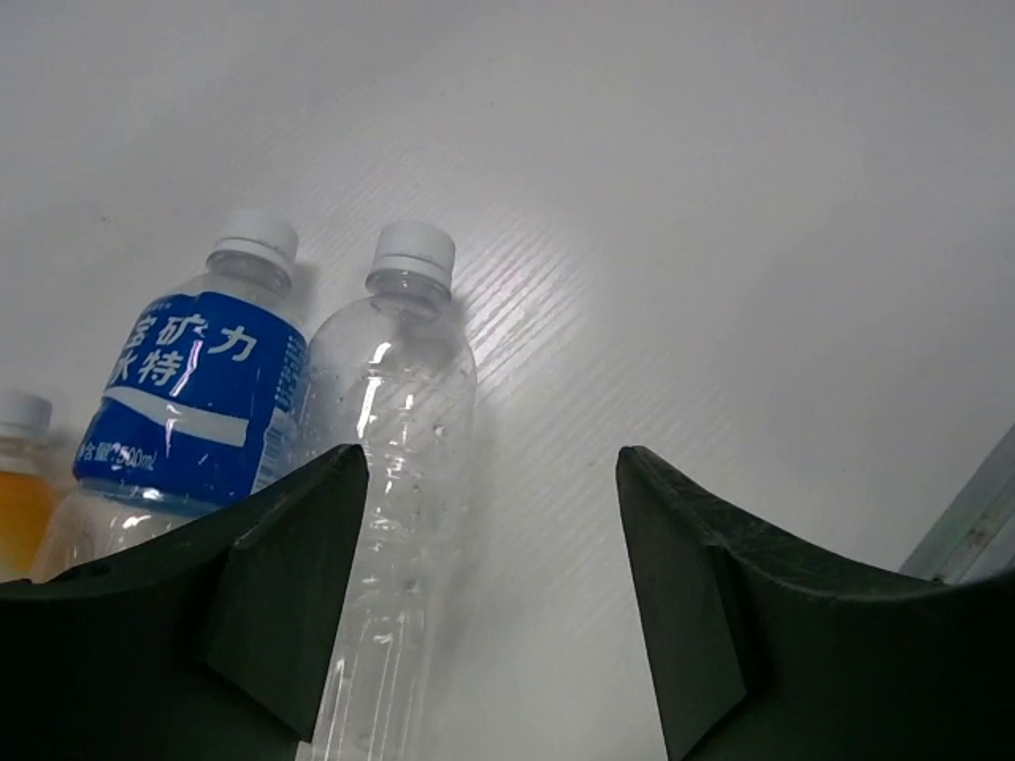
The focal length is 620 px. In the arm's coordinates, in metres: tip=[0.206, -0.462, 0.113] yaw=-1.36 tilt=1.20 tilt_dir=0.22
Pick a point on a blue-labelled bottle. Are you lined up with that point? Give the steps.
Blue-labelled bottle: pixel (199, 398)
Going straight down, the gripper lands at: (502, 508)
Error right in the image ≈ -0.095 m
Error up in the image ≈ 0.028 m
Image right, in the arm's axes = (cos(yaw), sin(yaw)) = (cos(-1.36), sin(-1.36)) = (0.209, -0.978)
Image up, in the arm's axes = (-sin(yaw), cos(yaw)) = (0.978, 0.209)
Move = error right × image right + error up × image up = -0.095 × (0.209, -0.978) + 0.028 × (0.978, 0.209) = (0.008, 0.099) m
New position = tip + move = (0.206, -0.462) + (0.008, 0.099) = (0.214, -0.363) m
Length of the move = √(0.008² + 0.099²) = 0.099 m
Lined up (within 0.02 m)? 0.099 ≥ 0.02, so no
